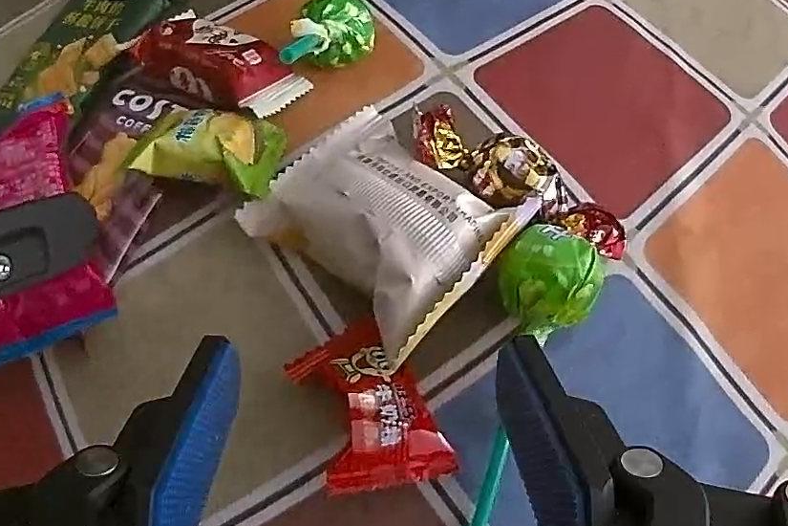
[INFO] depth of the white packet at (356, 206): 131 millimeters
[INFO] the green packet at (197, 145) estimated length: 38 millimeters
[INFO] the green packet at (197, 145) range from camera: 149 millimeters
